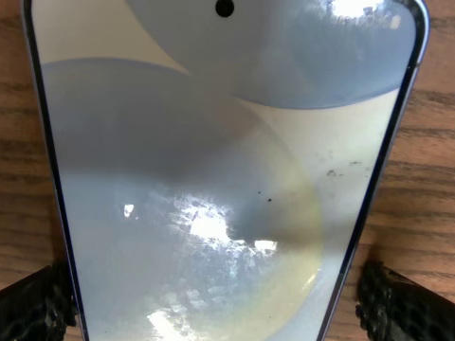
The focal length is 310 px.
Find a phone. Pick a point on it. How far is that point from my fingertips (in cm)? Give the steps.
Where the fingertips would meet: at (216, 280), depth ≈ 9.5 cm
Phone: at (222, 102), depth ≈ 6.8 cm
Ahead = object depth - fingertip depth = 6.8 - 9.5 = -2.7 cm
Right of the fingertips ≈ 0.2 cm
Down from the fingertips ≈ -4.9 cm
Distance = sqrt(ahead^2 + right^2 + down^2) = sqrt((-2.7)^2 + 0.2^2 + (-4.9)^2) = 5.6 cm
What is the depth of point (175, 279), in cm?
8.9
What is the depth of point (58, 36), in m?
0.063
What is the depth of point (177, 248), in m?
0.085
